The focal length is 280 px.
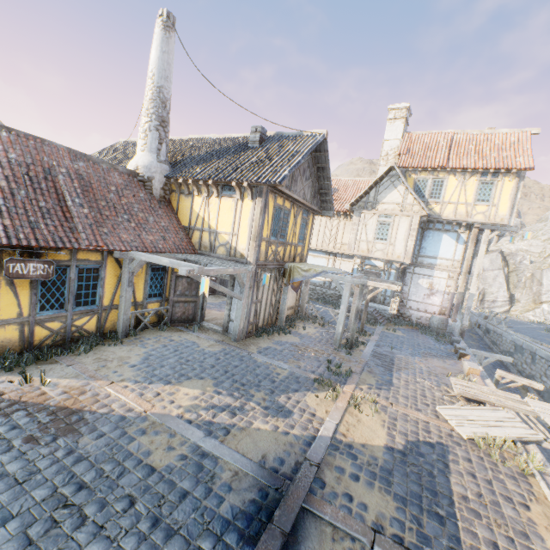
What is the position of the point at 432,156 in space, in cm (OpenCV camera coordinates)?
(997, -747, 1739)

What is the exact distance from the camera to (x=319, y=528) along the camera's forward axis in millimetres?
3926

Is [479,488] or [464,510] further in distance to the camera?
[479,488]

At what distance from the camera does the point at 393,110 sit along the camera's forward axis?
1953cm

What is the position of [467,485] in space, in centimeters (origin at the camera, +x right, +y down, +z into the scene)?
(360, 393, 512)

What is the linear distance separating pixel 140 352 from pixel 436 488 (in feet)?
25.9

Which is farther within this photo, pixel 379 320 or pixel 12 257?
pixel 379 320

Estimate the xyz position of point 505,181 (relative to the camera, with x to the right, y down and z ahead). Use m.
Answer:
(12.98, -5.24, 15.47)

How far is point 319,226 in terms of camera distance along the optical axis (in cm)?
2150

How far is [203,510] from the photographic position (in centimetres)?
390

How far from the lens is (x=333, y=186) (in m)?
22.3

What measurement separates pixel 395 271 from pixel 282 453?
15.2m

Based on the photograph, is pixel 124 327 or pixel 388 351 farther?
pixel 388 351

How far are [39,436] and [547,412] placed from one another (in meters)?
12.6

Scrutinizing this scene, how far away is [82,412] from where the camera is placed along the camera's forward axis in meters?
5.45

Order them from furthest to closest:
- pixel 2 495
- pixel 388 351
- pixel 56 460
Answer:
1. pixel 388 351
2. pixel 56 460
3. pixel 2 495

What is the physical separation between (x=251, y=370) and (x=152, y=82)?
37.9 ft

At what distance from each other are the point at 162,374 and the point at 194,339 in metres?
2.67

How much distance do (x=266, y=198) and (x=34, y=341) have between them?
8.09 m

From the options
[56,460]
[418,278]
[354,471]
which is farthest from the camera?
[418,278]

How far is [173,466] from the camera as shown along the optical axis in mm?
4539

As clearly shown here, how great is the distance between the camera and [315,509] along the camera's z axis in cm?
417

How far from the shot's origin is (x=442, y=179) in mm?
16812
